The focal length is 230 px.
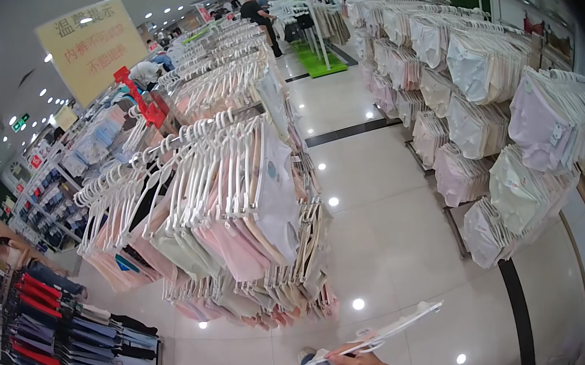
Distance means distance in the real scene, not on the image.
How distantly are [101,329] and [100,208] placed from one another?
871 millimetres

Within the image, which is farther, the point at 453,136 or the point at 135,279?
the point at 453,136

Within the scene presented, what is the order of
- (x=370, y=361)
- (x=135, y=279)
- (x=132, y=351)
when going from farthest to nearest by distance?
(x=132, y=351), (x=135, y=279), (x=370, y=361)

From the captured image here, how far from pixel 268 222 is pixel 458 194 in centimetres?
115.3

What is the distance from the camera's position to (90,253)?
351 mm

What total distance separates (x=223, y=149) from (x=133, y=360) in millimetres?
1447

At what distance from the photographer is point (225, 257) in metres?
0.339

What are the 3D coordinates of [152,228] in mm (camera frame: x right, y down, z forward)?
(-270, 85, 380)

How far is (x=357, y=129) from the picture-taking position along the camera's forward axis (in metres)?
2.185

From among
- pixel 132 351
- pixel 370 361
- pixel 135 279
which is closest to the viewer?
pixel 370 361

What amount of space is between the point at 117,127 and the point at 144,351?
1751 mm

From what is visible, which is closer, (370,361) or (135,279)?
(370,361)

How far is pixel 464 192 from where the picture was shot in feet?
3.157

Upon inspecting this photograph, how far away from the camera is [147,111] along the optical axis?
0.451m

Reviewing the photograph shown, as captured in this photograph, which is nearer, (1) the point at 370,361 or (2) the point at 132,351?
(1) the point at 370,361

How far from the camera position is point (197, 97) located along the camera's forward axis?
619 millimetres

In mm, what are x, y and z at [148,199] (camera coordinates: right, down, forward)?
(-286, 29, 396)

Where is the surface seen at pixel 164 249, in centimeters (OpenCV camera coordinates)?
(-24.4, 12.6, 37.8)

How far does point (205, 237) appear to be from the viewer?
1.050 ft

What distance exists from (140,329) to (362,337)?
1415 mm

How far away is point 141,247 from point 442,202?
1.640 m

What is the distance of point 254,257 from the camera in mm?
395

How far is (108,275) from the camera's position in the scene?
1.301 feet
